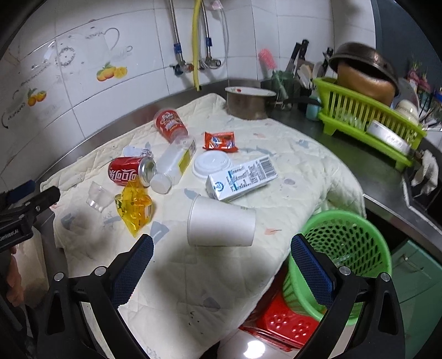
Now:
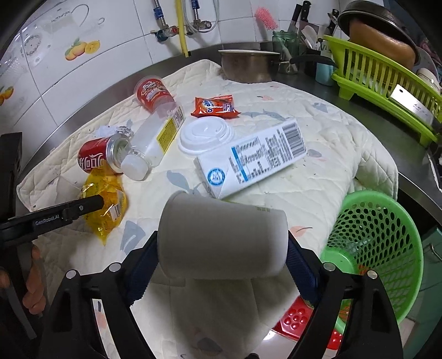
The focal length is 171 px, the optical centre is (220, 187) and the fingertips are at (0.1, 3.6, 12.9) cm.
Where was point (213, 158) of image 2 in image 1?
[216, 176]
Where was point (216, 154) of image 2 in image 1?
[218, 174]
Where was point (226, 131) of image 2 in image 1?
[228, 163]
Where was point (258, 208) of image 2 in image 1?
[241, 207]
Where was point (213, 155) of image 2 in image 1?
[217, 175]
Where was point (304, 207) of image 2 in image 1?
[277, 217]
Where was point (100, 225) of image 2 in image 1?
[135, 222]
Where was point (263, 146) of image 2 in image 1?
[247, 171]
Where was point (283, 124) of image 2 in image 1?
[261, 157]
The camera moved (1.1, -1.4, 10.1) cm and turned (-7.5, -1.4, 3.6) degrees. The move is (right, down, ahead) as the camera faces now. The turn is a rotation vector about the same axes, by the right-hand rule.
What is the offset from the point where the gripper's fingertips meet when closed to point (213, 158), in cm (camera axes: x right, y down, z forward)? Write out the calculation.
In image 1: (216, 176)
Lens distortion: too large to triangulate
Depth by eye ~ 14.4 cm
Right of the camera ~ -0.6 cm
Down from the camera ~ -2.6 cm
From the fingertips = (right, down, depth) - fingertips = (-0.6, -2.6, 14.4) - (0.1, 3.6, 12.9) = (-0.7, -6.2, 1.5) cm
If I closed now, would that point be between the fingertips? no
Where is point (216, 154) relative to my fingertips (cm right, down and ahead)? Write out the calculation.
In image 1: (218, 174)
Lens distortion: small
Corrected for the turn = (218, 174) rotated by (7.5, 1.4, -3.6) degrees = (221, 151)
Shift in x = 221 - 216 = 5 px, too small to triangulate
Depth by eye ~ 14.4 cm
Right of the camera = (x - centre x) * depth / focal length = (216 - 220) * 14.4 / 171 = -0.3 cm
Down from the camera = (y - centre y) * depth / focal length = (154 - 187) * 14.4 / 171 = -2.8 cm
From the fingertips = (right, down, depth) - fingertips = (-0.3, -2.8, 14.4) - (0.1, 3.6, 12.9) = (-0.4, -6.4, 1.5) cm
If I closed now, would that point be between the fingertips? no
